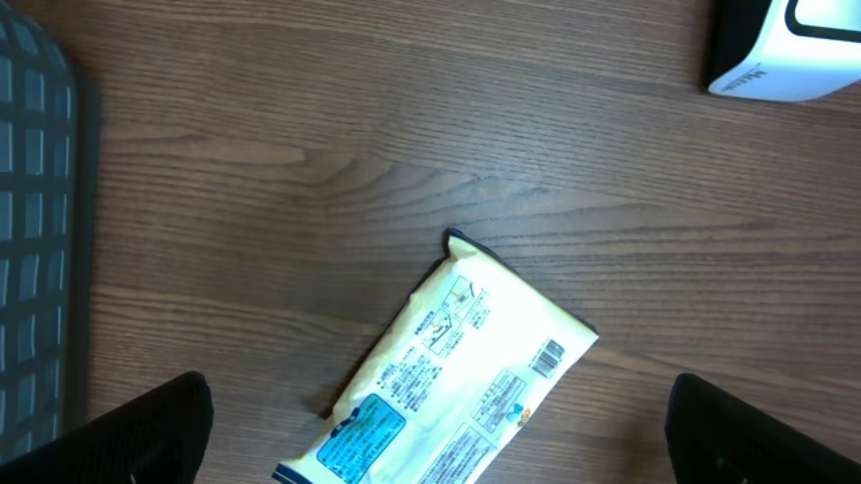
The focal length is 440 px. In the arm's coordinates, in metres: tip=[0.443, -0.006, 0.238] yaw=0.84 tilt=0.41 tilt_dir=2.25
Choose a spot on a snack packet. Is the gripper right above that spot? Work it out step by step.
Snack packet: pixel (476, 350)
Where the gripper would land: (408, 269)
Gap right in the image ~ 0.049 m
Gap up in the image ~ -0.055 m
Image right, in the arm's axes = (cos(yaw), sin(yaw)) = (cos(0.84), sin(0.84)) = (0.667, 0.745)
Image up, in the arm's axes = (-sin(yaw), cos(yaw)) = (-0.745, 0.667)
Move = gap right * image right + gap up * image up = 0.049 * (0.667, 0.745) + (-0.055) * (-0.745, 0.667) = (0.074, 0.000) m
Target = tip + move = (0.443, -0.006) + (0.074, 0.000) = (0.517, -0.006) m
Length of the move = sqrt(0.074**2 + 0.000**2) = 0.074 m
Lined up (within 0.02 m)? 0.074 >= 0.02, so no
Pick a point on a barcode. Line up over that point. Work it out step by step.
Barcode: pixel (548, 360)
Where the gripper would land: (408, 269)
Gap right in the image ~ 0.098 m
Gap up in the image ~ -0.060 m
Image right, in the arm's axes = (cos(yaw), sin(yaw)) = (cos(0.84), sin(0.84)) = (0.667, 0.745)
Image up, in the arm's axes = (-sin(yaw), cos(yaw)) = (-0.745, 0.667)
Move = gap right * image right + gap up * image up = 0.098 * (0.667, 0.745) + (-0.060) * (-0.745, 0.667) = (0.110, 0.033) m
Target = tip + move = (0.443, -0.006) + (0.110, 0.033) = (0.553, 0.027) m
Length of the move = sqrt(0.110**2 + 0.033**2) = 0.115 m
Already lined up (within 0.02 m)? 0.115 >= 0.02, so no
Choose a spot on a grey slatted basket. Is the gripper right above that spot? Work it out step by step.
Grey slatted basket: pixel (49, 96)
Where the gripper would land: (408, 269)
Gap right in the image ~ -0.213 m
Gap up in the image ~ 0.111 m
Image right, in the arm's axes = (cos(yaw), sin(yaw)) = (cos(0.84), sin(0.84)) = (0.667, 0.745)
Image up, in the arm's axes = (-sin(yaw), cos(yaw)) = (-0.745, 0.667)
Move = gap right * image right + gap up * image up = -0.213 * (0.667, 0.745) + 0.111 * (-0.745, 0.667) = (-0.225, -0.085) m
Target = tip + move = (0.443, -0.006) + (-0.225, -0.085) = (0.218, -0.091) m
Length of the move = sqrt((-0.225)**2 + (-0.085)**2) = 0.241 m
Lined up (within 0.02 m)? 0.241 >= 0.02, so no
